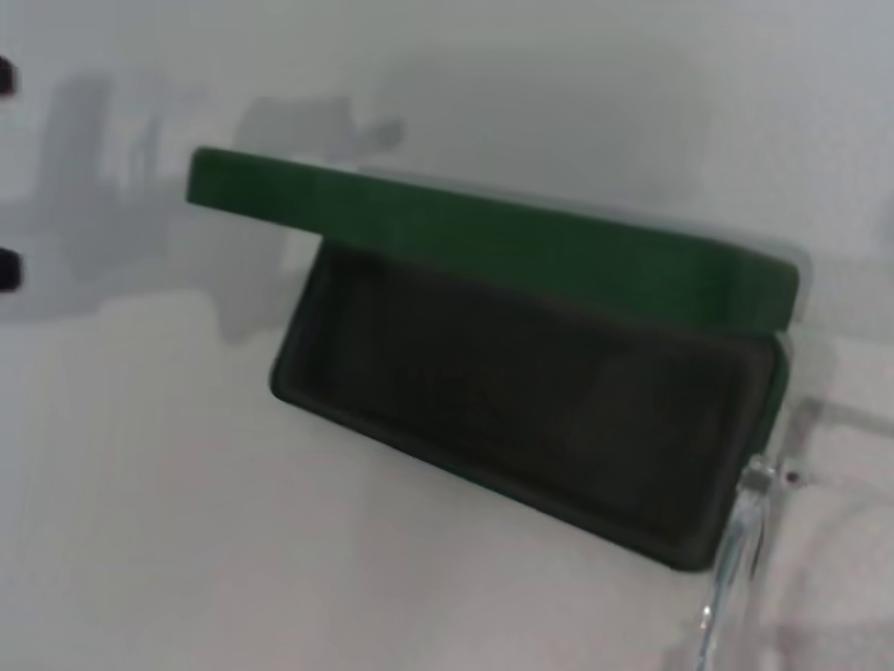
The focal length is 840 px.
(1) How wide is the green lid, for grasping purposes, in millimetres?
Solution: 18 millimetres.
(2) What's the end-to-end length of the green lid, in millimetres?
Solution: 163 millimetres.
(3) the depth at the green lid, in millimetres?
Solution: 172 millimetres.
